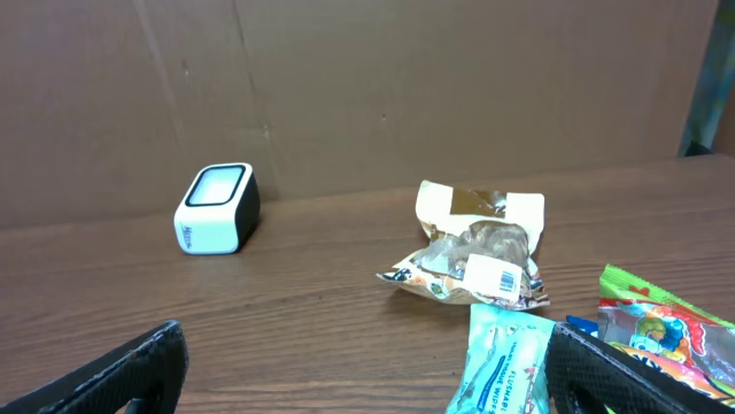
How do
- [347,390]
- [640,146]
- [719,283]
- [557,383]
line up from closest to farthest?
[557,383], [347,390], [719,283], [640,146]

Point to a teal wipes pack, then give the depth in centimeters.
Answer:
[507,362], 25.5 centimeters

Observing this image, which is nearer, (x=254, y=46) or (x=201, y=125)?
(x=254, y=46)

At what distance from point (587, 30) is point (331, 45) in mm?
375

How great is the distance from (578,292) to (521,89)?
1.130 ft

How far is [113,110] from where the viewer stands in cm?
60.5

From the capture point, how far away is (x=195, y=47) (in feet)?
1.838

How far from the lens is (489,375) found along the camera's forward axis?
0.822 ft

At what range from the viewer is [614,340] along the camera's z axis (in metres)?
0.261

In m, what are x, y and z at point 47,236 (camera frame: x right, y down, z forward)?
(-0.548, 0.054, 0.639)

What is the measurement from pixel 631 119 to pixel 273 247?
58.9 centimetres

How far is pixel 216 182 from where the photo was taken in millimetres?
538

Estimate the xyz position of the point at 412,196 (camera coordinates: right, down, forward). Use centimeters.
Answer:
(7.8, -1.5, 59.6)

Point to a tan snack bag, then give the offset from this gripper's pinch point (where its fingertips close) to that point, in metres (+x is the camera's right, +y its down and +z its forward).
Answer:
(480, 246), offset (0.123, 0.009, 0.296)

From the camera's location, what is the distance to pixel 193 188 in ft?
1.761

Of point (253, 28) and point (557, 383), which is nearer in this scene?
point (557, 383)

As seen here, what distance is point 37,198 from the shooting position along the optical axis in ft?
2.218

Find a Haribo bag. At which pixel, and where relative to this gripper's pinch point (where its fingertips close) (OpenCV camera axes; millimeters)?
(666, 334), offset (207, 53, 157)

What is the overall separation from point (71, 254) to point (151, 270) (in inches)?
7.07

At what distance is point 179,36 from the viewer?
55.4cm
